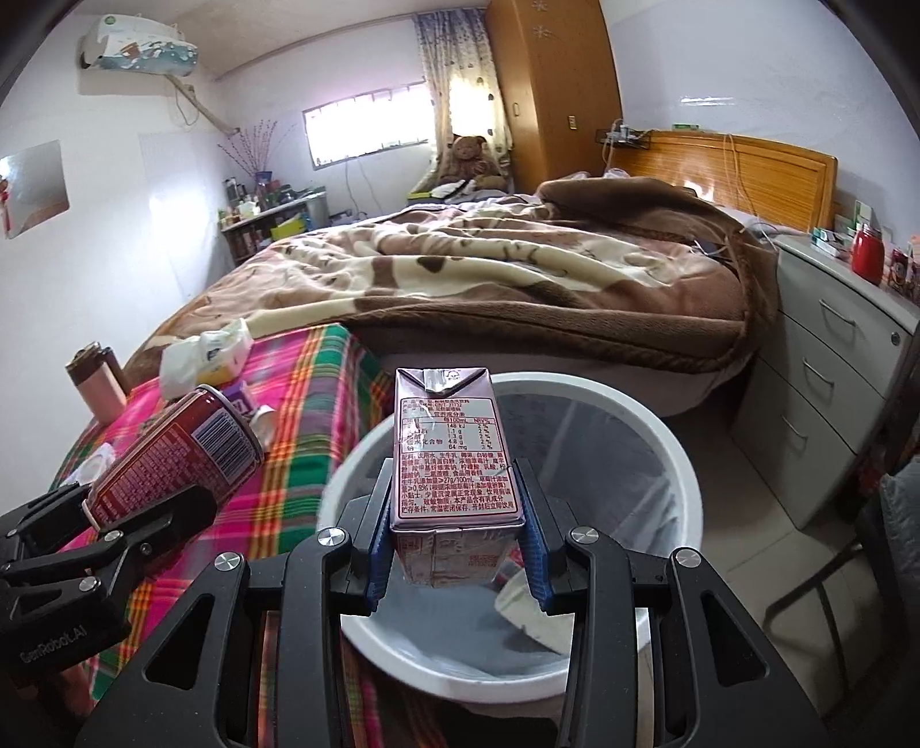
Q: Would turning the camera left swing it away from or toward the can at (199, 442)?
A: Toward.
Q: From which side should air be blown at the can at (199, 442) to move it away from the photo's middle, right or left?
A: Right.
